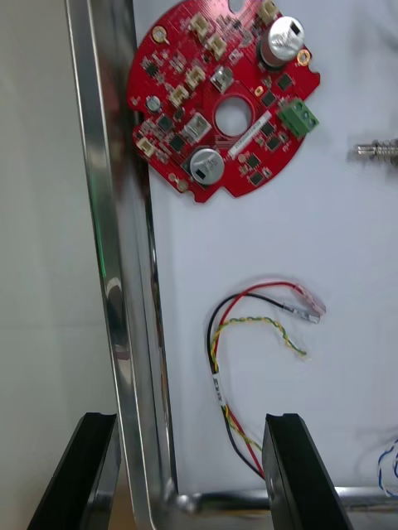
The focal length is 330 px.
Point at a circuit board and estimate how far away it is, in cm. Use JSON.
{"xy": [178, 79], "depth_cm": 15.3}
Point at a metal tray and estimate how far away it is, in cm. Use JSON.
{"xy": [104, 43], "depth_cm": 14.1}
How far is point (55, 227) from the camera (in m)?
0.19
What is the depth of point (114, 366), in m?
0.17
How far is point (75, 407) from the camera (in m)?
0.21
